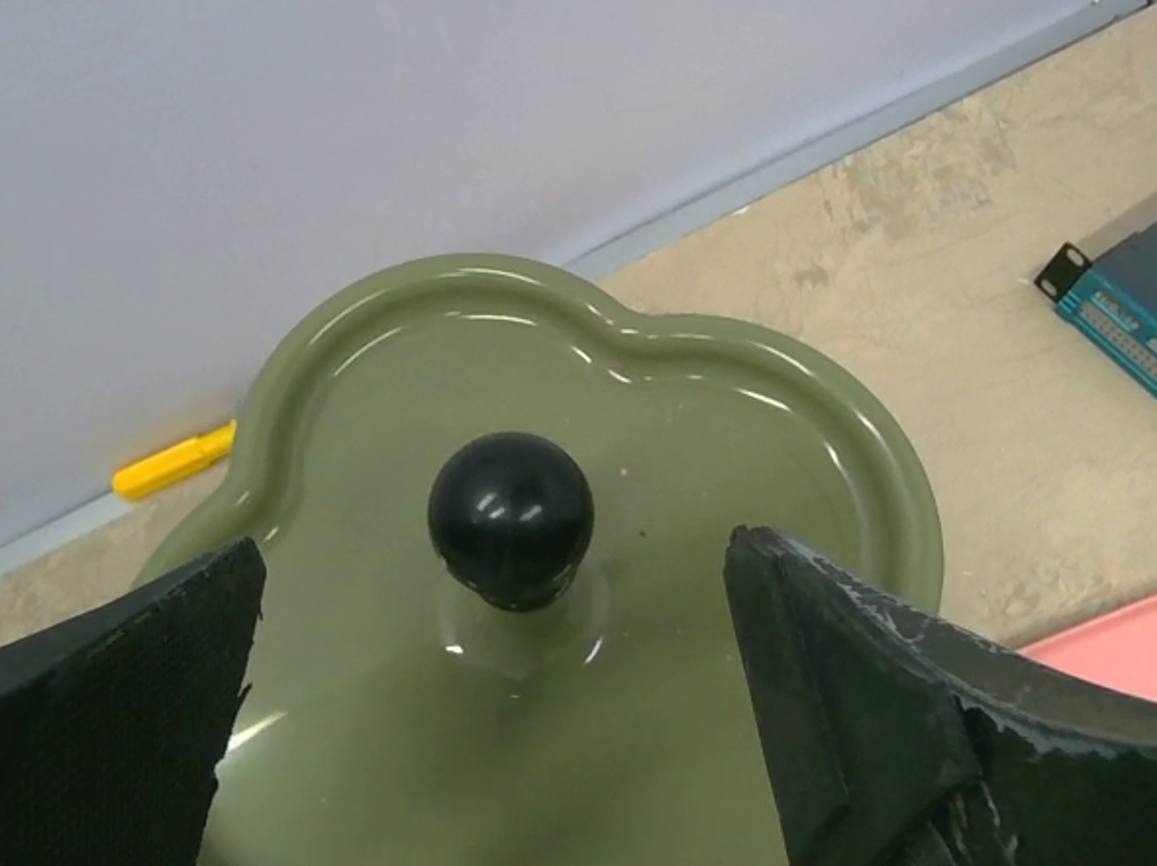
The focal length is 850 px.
If the photo is flipped horizontally, on which side of the top tier at [689, 435] would the black knob at [510, 514] appear: left or right? right
If the two were slid sideways, each keeping its distance from the camera, until they overlapped in the picture, which of the top tier at [689, 435] or the black knob at [510, 514] would be partly hidden? the top tier
Suppose a depth sensor read the black knob at [510, 514] as exactly as far away as the yellow clip at [175, 459], and the reading for the yellow clip at [175, 459] was accurate. Was the reading for the black knob at [510, 514] too low or too high? too high
Suppose the yellow clip at [175, 459] is moved to where the black knob at [510, 514] now sits. Which way does it go in the image, right or left? right
Raising the minimum range of a depth filter until one of the yellow clip at [175, 459] or the top tier at [689, 435] is dropped, which goes first? the top tier
Suppose the yellow clip at [175, 459] leans over sideways onto the top tier at [689, 435]. Which side of the yellow clip at [175, 459] should be propped, right or left, camera's view? right
